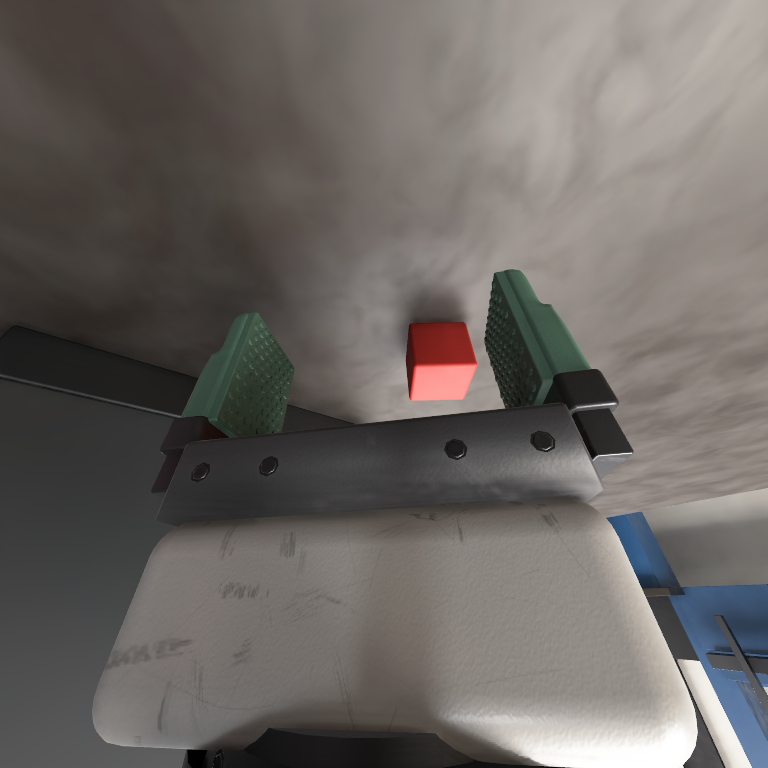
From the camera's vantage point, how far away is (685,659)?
6.169 ft

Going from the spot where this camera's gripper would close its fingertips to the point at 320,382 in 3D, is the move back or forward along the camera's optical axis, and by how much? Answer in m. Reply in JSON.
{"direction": "forward", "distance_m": 0.086}

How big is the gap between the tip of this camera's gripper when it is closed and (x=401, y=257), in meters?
0.038

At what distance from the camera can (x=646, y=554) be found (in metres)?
1.927

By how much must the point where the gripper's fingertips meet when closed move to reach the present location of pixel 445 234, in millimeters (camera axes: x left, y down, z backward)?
(-30, -42, 0)

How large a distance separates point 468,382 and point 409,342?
0.040 m

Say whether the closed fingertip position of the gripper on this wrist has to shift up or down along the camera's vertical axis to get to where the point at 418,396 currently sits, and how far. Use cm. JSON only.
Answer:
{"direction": "down", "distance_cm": 3.2}

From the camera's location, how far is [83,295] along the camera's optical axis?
0.150 metres

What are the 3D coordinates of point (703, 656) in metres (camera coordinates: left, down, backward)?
(-1.896, 1.617, -1.719)

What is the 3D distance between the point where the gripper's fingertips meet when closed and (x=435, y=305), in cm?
4.8

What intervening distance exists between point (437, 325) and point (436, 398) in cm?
4.3

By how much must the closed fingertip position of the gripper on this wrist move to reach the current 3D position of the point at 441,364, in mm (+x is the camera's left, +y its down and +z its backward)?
(-32, 15, -22)

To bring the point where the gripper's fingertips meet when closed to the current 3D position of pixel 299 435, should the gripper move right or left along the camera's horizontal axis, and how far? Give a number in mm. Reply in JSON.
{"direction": "left", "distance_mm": 18}

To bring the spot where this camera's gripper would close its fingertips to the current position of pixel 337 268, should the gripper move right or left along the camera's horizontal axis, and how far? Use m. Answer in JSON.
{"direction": "left", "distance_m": 0.020}

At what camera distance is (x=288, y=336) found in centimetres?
17.7

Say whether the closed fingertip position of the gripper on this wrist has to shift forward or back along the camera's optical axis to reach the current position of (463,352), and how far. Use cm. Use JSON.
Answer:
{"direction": "forward", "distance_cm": 2.7}

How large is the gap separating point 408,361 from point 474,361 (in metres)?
0.041

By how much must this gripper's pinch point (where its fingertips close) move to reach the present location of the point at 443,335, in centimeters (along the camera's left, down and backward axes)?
(-3.6, -0.2, -3.4)

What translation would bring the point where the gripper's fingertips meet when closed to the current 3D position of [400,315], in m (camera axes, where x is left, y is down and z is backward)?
(-0.012, -0.014, -0.037)

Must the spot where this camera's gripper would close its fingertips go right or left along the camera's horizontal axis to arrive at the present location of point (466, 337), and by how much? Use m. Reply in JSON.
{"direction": "right", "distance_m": 0.049}
